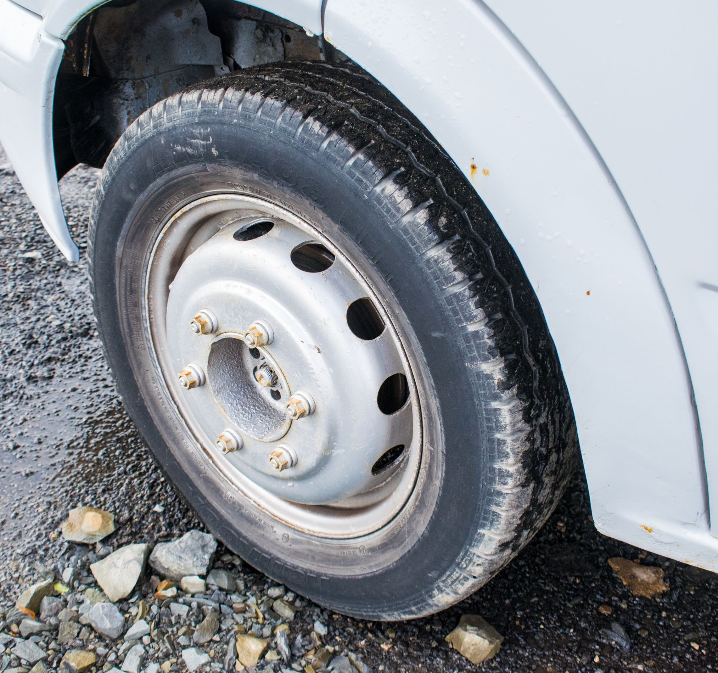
What is the Euclidean distance between the wheel hub cap at (299, 363) and the point at (597, 276) in centimetres?
Answer:
~35.9 centimeters
Which is nearer to the camera, would you say: the wheel hub cap or the loose stone at (184, 556)?
Answer:
the wheel hub cap
The point at (597, 276) and the point at (218, 286): which is further from the camera?
Answer:
the point at (218, 286)
Give the depth of the wheel rim vent hole at (312, 257) relative to the camera. (Unit: centimetres)
Answer:
~115.8 centimeters
Compute the depth of the point at (510, 392) in camera coordinates. (Unit: centimetres)
Answer:
~98.8 centimeters
Estimate how far from the lens the point at (196, 571) is. (Unit: centimetres)
Answer:
~132.6 centimeters
How far is the wheel rim vent hole at (312, 257) located from the point at (218, 286) in centimetres?
Answer:
~11.2 centimeters
